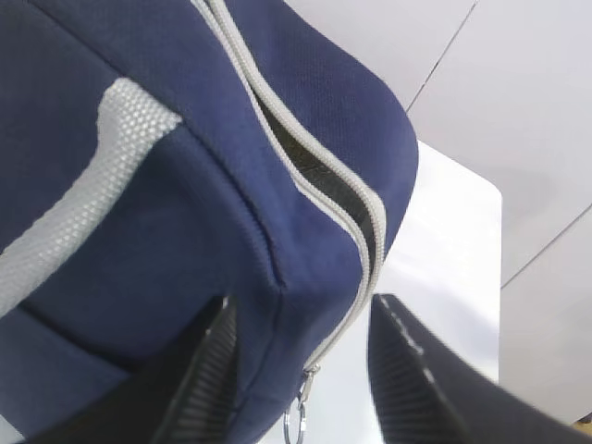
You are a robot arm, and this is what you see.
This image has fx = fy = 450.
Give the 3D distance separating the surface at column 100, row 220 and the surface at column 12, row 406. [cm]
16.2 cm
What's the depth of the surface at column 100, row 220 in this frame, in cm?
13.9 cm
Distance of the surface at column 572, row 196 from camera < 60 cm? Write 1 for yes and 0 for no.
0
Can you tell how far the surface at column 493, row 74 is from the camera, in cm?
79.3 cm
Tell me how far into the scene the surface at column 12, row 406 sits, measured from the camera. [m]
0.235 m
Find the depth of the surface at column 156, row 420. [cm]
6.5 cm
